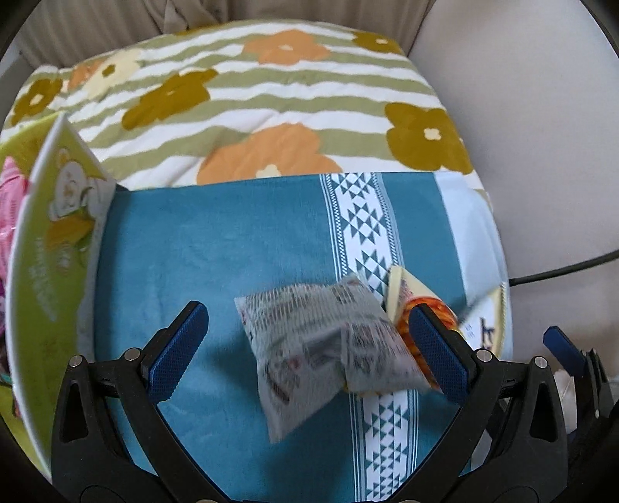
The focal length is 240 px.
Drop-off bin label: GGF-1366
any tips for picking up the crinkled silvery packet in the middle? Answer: Pinch it gently across its body, since the wrapper looks thin and could crush or tear.
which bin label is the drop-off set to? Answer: The drop-off bin label is GGF-1366.
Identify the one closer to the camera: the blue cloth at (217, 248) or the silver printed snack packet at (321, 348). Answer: The silver printed snack packet.
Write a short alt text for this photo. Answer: A gripper reaches toward crinkled packets lying on a blue cloth with a patterned white stripe, with floral striped fabric behind.
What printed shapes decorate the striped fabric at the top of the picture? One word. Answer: Flowers
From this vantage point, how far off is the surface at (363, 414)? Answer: 164 mm.
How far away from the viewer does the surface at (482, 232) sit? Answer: 213 mm.
